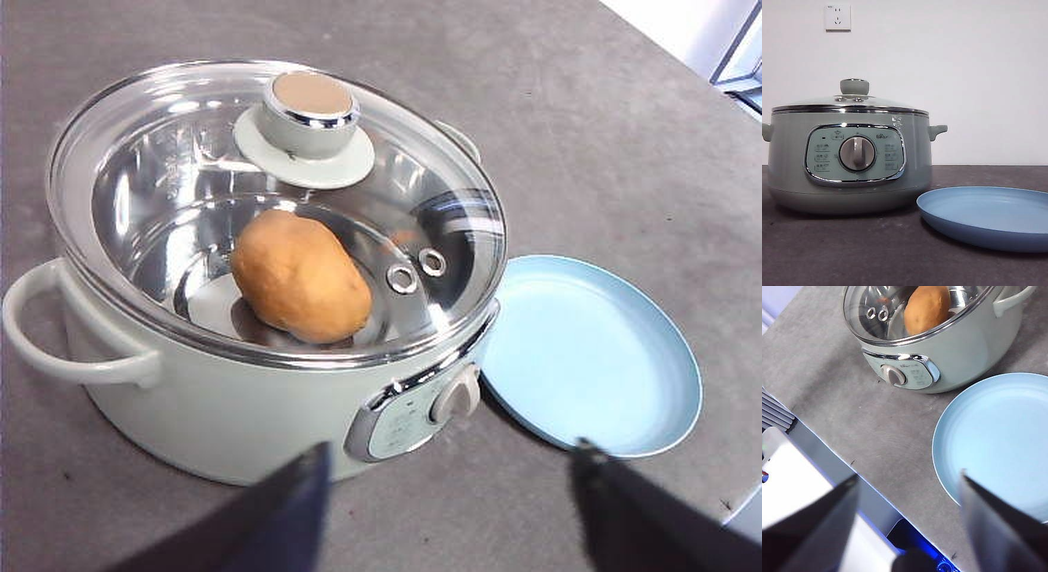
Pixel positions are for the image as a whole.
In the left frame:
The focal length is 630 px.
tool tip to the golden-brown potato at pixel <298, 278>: 25.5 cm
